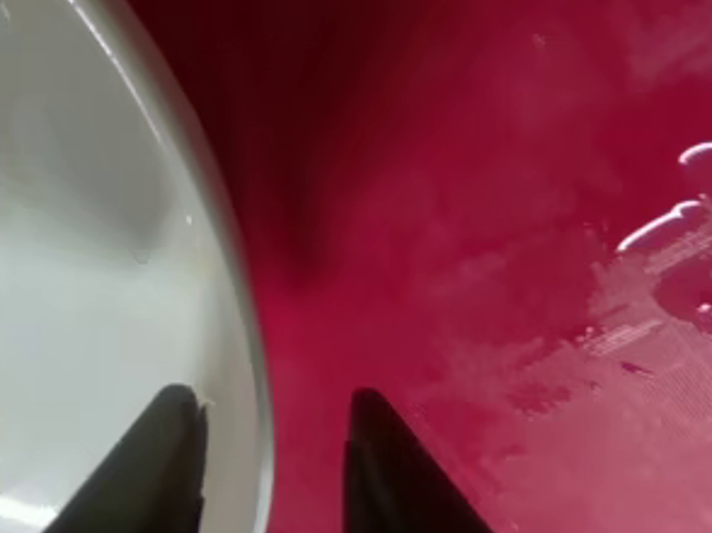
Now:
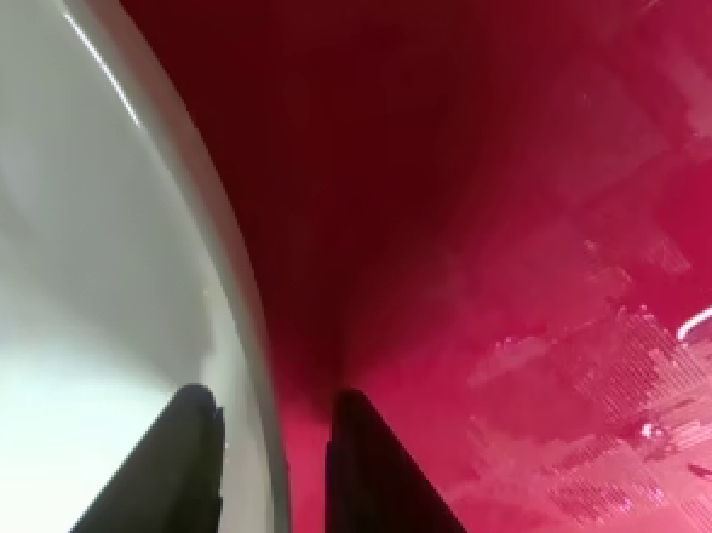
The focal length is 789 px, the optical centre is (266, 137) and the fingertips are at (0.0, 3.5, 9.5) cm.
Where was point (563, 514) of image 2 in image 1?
[515, 410]
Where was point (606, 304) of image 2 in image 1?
[554, 222]
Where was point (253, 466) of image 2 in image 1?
[240, 380]
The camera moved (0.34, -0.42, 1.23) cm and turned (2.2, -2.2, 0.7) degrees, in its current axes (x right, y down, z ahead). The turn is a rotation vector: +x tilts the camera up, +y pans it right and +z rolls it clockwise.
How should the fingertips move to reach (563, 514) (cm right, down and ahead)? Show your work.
Match in image 1: (515, 410)
Lens distortion: small
Without the rotation = (515, 410) rotated by (-2.2, 2.2, -0.7) degrees = (556, 445)
Parallax in y = 445 − 514 = -69 px
Pixels from centre = 445 − 137 = 308 px
Depth = (focal length × move down − pixels from centre × move ahead) ÷ parallax = (789 × (-0.42) − 308 × 1.23) ÷ (-69) = (-331.38 − 378.84) ÷ (-69) = -710.22 ÷ (-69) = 10.3 cm
Right of the camera = (x − centre x) × depth ÷ focal length = (563 − 266) × 10.3 ÷ 789 = 3.9 cm
Down from the camera = (y − centre y) × depth ÷ focal length = (514 − 137) × 10.3 ÷ 789 = 4.9 cm
Offset = (right, down, depth) − fingertips = (3.9, 4.9, 10.3) − (0.0, 3.5, 9.5) = (3.9, 1.4, 0.8) cm
Between the fingers? maybe
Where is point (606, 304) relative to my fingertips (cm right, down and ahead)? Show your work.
Match in image 1: (554, 222)
Lens distortion: small
Without the rotation = (554, 222) rotated by (-2.2, 2.2, -0.7) degrees = (592, 251)
Parallax in y = 251 − 304 = -53 px
Pixels from centre = 251 − 137 = 114 px
Depth = (focal length × move down − pixels from centre × move ahead) ÷ parallax = (789 × (-0.42) − 114 × 1.23) ÷ (-53) = (-331.38 − 140.22) ÷ (-53) = -471.6 ÷ (-53) = 8.9 cm
Right of the camera = (x − centre x) × depth ÷ focal length = (606 − 266) × 8.9 ÷ 789 = 3.8 cm
Down from the camera = (y − centre y) × depth ÷ focal length = (304 − 137) × 8.9 ÷ 789 = 1.9 cm
Offset = (right, down, depth) − fingertips = (3.8, 1.9, 8.9) − (0.0, 3.5, 9.5) = (3.8, -1.6, -0.6) cm
Between the fingers? maybe
